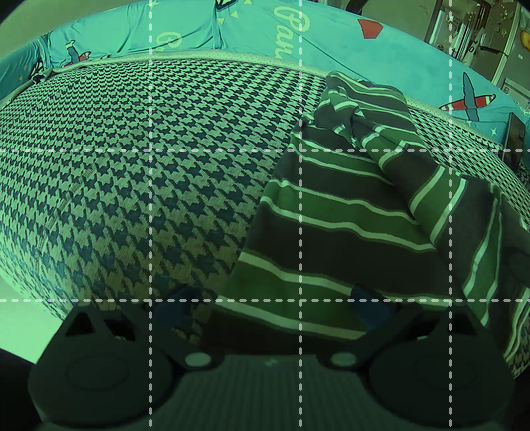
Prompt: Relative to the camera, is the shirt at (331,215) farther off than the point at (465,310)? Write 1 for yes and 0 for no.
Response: 1

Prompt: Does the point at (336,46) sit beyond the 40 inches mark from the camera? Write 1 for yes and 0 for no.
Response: 0

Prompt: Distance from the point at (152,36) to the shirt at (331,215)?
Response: about 25.3 inches

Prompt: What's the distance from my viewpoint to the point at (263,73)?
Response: about 15.8 inches

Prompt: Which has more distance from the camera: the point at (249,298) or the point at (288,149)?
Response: the point at (288,149)

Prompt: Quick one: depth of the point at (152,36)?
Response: about 17.1 inches

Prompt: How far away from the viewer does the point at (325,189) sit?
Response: about 8.6 inches

